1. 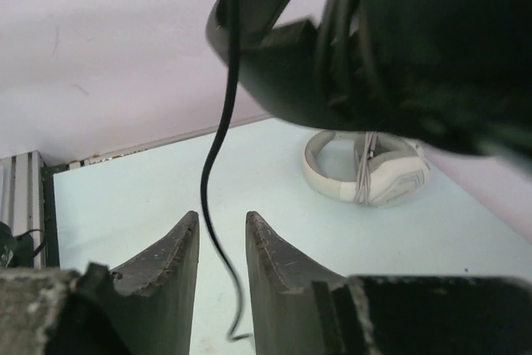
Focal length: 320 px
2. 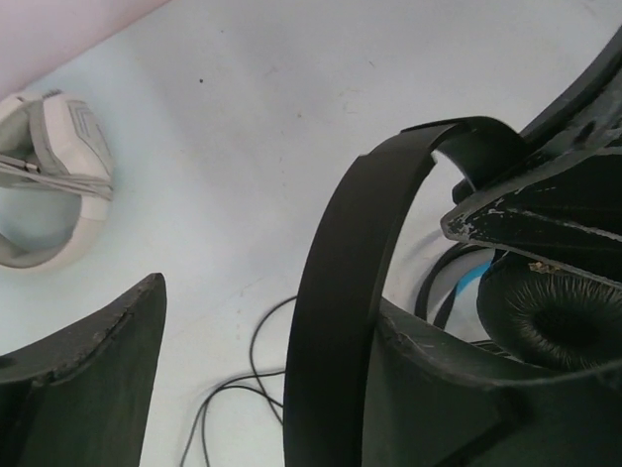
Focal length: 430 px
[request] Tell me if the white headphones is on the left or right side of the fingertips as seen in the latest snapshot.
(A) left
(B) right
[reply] A
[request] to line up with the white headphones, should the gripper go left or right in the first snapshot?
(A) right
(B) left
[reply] A
